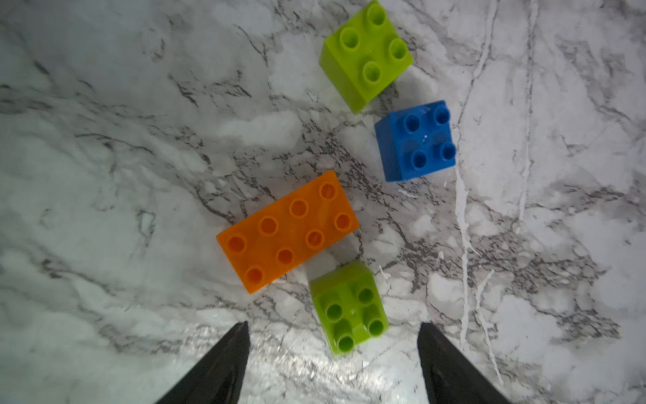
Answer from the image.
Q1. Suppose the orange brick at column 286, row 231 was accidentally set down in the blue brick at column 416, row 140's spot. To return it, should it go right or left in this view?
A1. left

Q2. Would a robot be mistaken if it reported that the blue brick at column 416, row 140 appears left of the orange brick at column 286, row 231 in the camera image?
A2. yes

